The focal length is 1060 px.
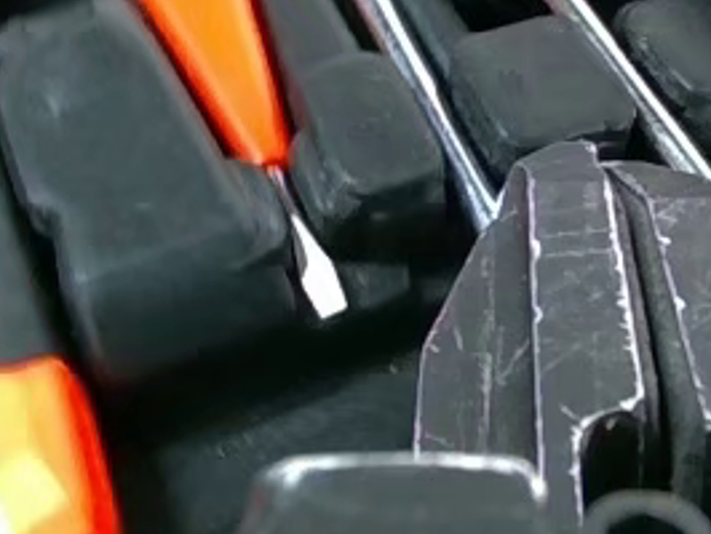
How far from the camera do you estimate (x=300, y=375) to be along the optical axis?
123mm

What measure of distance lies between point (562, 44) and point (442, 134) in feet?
0.067

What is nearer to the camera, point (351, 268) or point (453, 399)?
point (453, 399)

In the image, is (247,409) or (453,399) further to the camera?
(247,409)

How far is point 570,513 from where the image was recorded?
6.0 cm

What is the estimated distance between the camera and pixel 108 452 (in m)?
0.120

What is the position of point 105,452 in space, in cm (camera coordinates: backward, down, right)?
(-12.0, 1.9, -2.6)

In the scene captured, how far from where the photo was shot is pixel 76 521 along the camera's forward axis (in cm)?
10.4

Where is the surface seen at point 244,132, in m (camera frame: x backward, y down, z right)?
(-0.126, -0.016, -0.012)

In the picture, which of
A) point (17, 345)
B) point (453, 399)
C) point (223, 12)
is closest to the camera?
point (453, 399)

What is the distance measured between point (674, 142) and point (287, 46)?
4.9 cm

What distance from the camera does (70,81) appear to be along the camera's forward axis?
130mm

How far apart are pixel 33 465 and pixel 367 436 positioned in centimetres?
3.3

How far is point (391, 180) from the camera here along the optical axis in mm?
119

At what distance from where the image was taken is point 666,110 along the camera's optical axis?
4.87 inches

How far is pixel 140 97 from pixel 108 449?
4.0cm

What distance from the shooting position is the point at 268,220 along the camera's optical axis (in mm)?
118

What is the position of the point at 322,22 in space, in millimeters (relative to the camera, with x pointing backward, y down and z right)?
(-136, -31, -4)

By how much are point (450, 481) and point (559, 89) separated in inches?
3.24

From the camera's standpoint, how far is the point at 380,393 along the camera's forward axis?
0.121 metres

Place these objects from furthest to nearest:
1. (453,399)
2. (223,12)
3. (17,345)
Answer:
1. (223,12)
2. (17,345)
3. (453,399)
